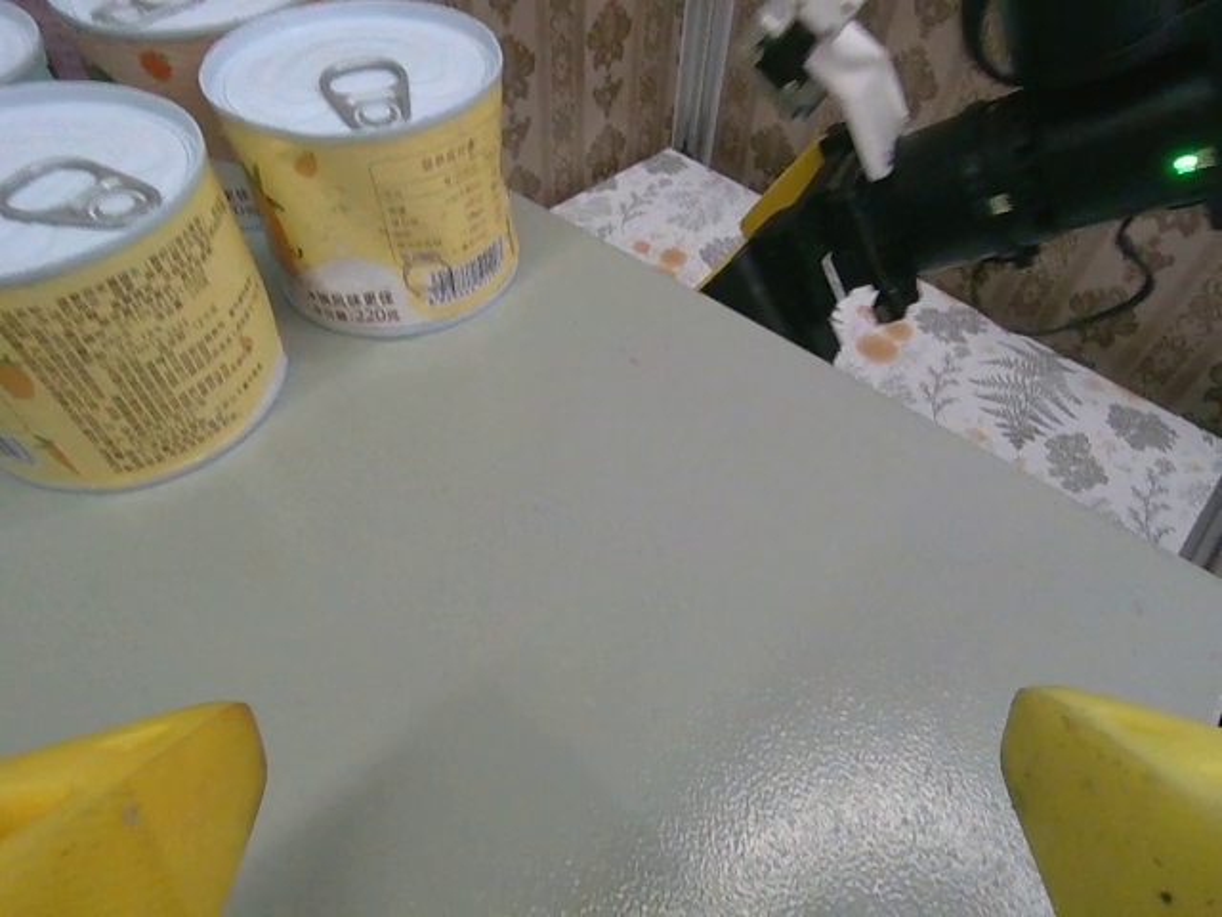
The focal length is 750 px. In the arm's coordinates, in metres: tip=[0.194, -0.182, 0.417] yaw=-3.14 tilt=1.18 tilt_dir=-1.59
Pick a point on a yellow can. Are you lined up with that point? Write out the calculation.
Yellow can: at (142, 358)
Going straight down, the gripper lands at: (618, 844)
Error right in the image ≈ -0.102 m
Error up in the image ≈ 0.083 m
Image right, in the arm's axes = (cos(yaw), sin(yaw)) = (cos(-3.14), sin(-3.14)) = (-1.000, -0.002)
Image up, in the arm's axes = (-sin(yaw), cos(yaw)) = (0.002, -1.000)
Move = error right · image right + error up · image up = -0.102 · (-1.000, -0.002) + 0.083 · (0.002, -1.000) = (0.102, -0.083) m
Target = tip + move = (0.194, -0.182) + (0.102, -0.083) = (0.296, -0.265) m
Length of the move = √(0.102² + (-0.083)²) = 0.132 m
Lined up (within 0.02 m)? 0.132 ≥ 0.02, so no
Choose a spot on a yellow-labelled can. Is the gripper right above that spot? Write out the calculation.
Yellow-labelled can: at (146, 46)
Going straight down, the gripper lands at: (618, 844)
Error right in the image ≈ -0.128 m
Error up in the image ≈ 0.177 m
Image right, in the arm's axes = (cos(yaw), sin(yaw)) = (cos(-3.14), sin(-3.14)) = (-1.000, -0.002)
Image up, in the arm's axes = (-sin(yaw), cos(yaw)) = (0.002, -1.000)
Move = error right · image right + error up · image up = -0.128 · (-1.000, -0.002) + 0.177 · (0.002, -1.000) = (0.128, -0.177) m
Target = tip + move = (0.194, -0.182) + (0.128, -0.177) = (0.322, -0.359) m
Length of the move = √(0.128² + (-0.177)²) = 0.218 m
Lined up (within 0.02 m)? 0.218 ≥ 0.02, so no
